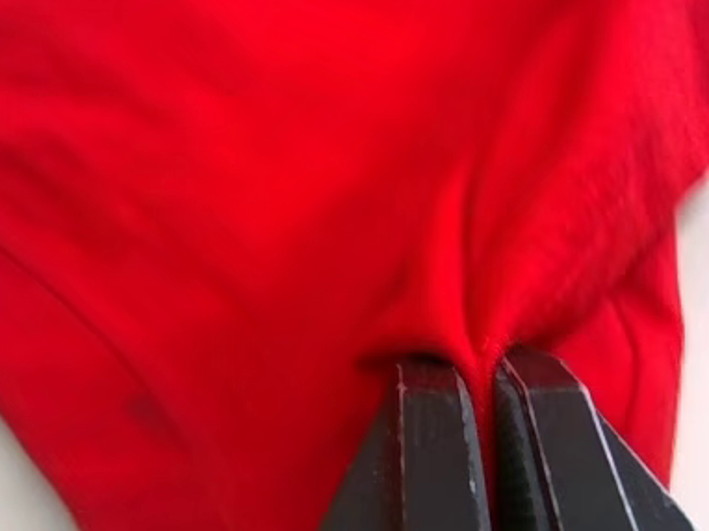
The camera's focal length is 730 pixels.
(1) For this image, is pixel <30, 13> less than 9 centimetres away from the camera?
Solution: No.
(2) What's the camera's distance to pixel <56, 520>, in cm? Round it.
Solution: I'd say 11 centimetres.
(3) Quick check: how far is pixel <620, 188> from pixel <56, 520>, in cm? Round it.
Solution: Estimated: 10 centimetres.
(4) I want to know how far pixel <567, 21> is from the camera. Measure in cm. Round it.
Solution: 14 centimetres from the camera.
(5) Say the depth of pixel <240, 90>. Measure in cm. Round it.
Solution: Looks like 14 centimetres.
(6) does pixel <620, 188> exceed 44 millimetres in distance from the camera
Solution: Yes.
